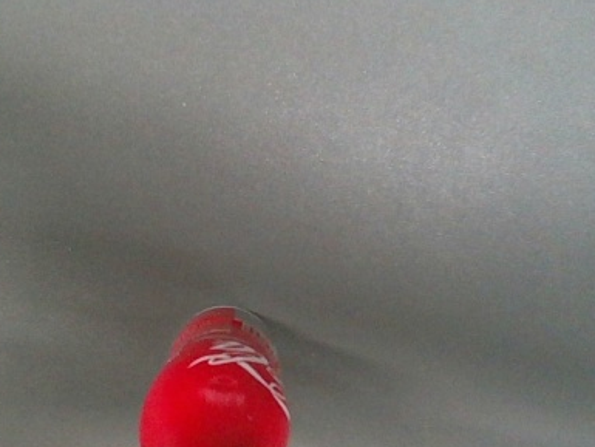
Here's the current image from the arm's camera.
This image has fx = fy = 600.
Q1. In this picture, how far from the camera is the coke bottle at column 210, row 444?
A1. About 15.4 centimeters from the camera.

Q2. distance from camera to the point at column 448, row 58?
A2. I'd say 31.1 centimeters.

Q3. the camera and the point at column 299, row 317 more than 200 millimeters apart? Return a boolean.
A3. true

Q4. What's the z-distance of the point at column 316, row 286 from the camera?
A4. I'd estimate 30.5 centimeters.

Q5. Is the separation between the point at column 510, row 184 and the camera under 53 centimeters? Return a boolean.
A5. true

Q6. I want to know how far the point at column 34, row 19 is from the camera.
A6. Maybe 28.8 centimeters.

